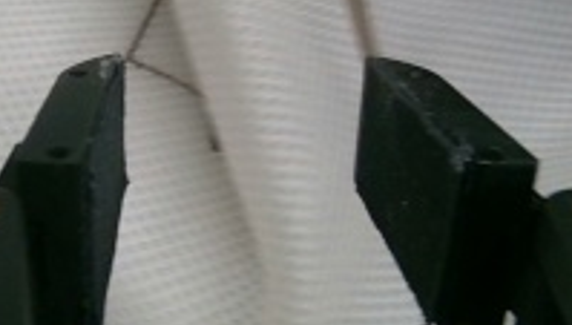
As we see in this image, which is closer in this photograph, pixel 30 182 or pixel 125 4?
pixel 30 182

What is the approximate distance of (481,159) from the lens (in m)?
0.080

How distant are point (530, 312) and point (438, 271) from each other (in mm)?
11

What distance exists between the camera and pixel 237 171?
0.194 m

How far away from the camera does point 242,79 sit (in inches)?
7.40

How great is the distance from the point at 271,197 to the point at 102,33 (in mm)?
82

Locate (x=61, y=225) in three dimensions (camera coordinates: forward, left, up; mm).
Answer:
(77, 29, -8)

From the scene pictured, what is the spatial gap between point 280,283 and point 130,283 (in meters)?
0.044

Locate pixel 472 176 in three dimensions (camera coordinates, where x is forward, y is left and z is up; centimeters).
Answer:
(8.1, -2.2, -0.1)

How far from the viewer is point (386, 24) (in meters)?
0.218

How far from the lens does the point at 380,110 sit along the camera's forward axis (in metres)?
0.103

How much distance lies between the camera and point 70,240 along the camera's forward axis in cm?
7.8

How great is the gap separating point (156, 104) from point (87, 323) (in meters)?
0.134

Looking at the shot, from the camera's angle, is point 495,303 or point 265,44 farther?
point 265,44

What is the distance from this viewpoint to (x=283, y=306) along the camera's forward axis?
191 mm

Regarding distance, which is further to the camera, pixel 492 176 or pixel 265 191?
pixel 265 191

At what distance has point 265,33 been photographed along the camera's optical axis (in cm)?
19.1

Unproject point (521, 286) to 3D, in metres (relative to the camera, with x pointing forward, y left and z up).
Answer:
(0.085, -0.029, -0.015)

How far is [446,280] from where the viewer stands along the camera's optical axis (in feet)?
0.284

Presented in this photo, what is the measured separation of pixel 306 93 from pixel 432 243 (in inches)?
4.52

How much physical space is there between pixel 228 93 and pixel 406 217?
10.6 cm
